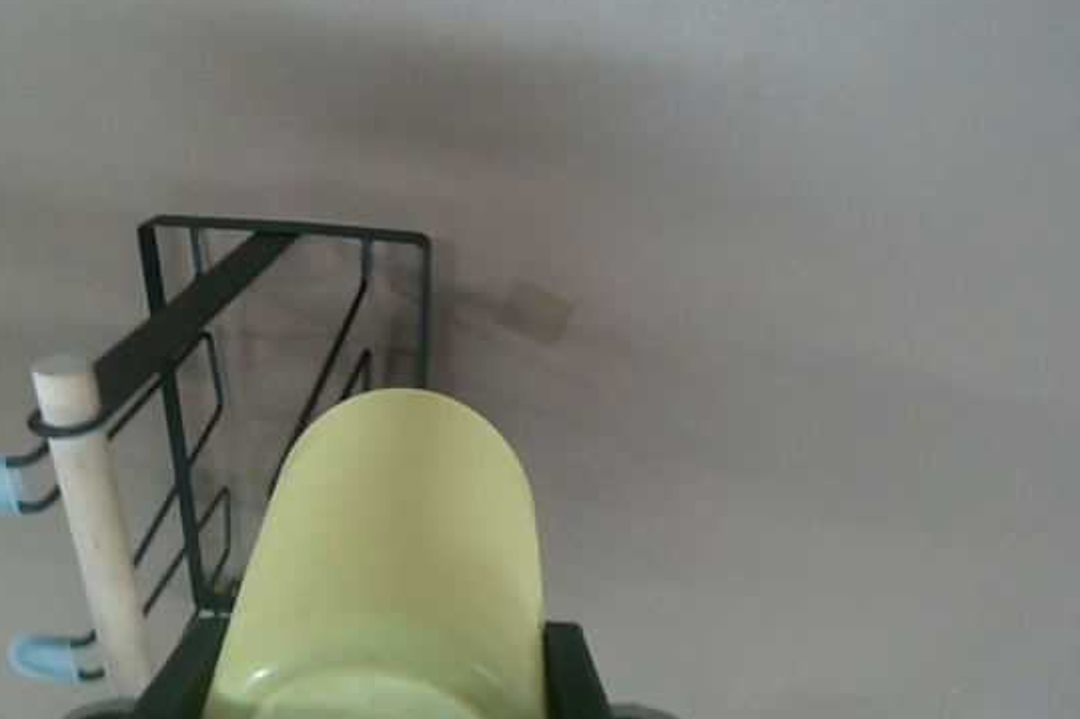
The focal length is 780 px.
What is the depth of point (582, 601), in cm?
41.7
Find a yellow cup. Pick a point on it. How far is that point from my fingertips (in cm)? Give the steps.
Where the fingertips would meet: at (392, 657), depth ≈ 16.4 cm
Yellow cup: at (373, 713), depth ≈ 11.4 cm
Forward = object depth - fingertip depth = 11.4 - 16.4 = -5.0 cm
Right of the fingertips ≈ 0.0 cm
Down from the fingertips ≈ -1.0 cm
Total distance = √(forward² + right² + down²) = √((-5.0)² + 0.0² + (-1.0)²) = 5.1 cm
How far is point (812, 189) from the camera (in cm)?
30.7
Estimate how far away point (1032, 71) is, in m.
0.278
